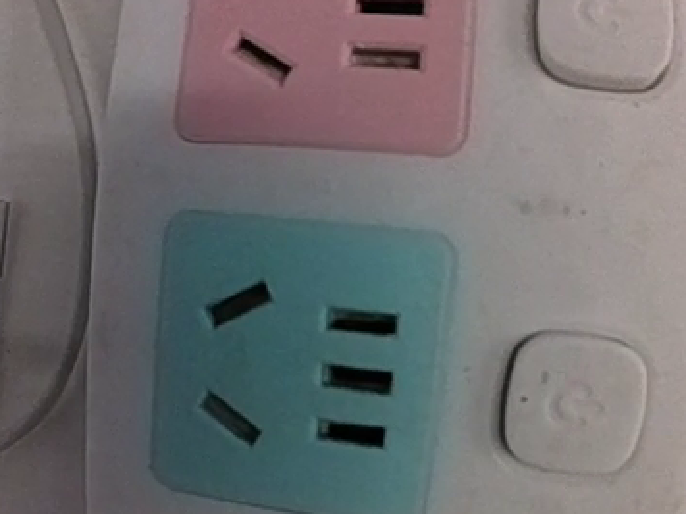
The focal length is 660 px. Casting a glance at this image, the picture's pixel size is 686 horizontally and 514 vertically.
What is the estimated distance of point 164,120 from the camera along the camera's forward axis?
7.1 cm

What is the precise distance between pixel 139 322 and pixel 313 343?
2.0 centimetres

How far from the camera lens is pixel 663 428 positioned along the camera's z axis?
0.061 m

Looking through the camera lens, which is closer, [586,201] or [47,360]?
[586,201]

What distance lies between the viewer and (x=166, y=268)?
71 millimetres

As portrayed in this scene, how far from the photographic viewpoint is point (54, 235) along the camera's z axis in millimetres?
112

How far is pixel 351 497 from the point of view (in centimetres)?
6.6

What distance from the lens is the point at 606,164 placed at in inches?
2.43

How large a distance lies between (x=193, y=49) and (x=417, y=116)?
26 millimetres

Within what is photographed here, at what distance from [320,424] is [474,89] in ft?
0.125

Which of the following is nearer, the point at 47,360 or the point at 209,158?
the point at 209,158

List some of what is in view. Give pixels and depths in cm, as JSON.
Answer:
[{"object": "teal outlet", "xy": [301, 372], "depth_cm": 6.7}, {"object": "pink outlet", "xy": [326, 18], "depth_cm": 6.7}]

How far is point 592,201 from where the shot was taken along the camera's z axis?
2.44 inches

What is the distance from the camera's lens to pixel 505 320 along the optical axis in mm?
63

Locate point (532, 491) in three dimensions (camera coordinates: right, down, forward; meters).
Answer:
(0.020, 0.024, 0.063)

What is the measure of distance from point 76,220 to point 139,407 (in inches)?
2.06

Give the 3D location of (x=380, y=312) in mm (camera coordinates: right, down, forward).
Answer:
(4, 6, 66)
